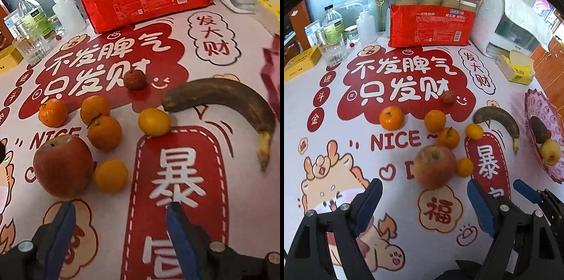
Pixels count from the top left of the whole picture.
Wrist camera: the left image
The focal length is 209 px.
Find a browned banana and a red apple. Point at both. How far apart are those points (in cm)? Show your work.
Browned banana: at (225, 101), depth ~ 21.1 cm
Red apple: at (64, 166), depth ~ 19.5 cm
Difference in the image plane ~ 18.8 cm
Depth difference = 21.1 - 19.5 = 1.6 cm
Distance = sqrt(difference in the image plane**2 + depth difference**2) = sqrt(18.8**2 + 1.6**2) = 18.9 cm
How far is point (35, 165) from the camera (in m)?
0.204
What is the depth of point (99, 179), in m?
0.201
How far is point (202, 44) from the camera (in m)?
0.302
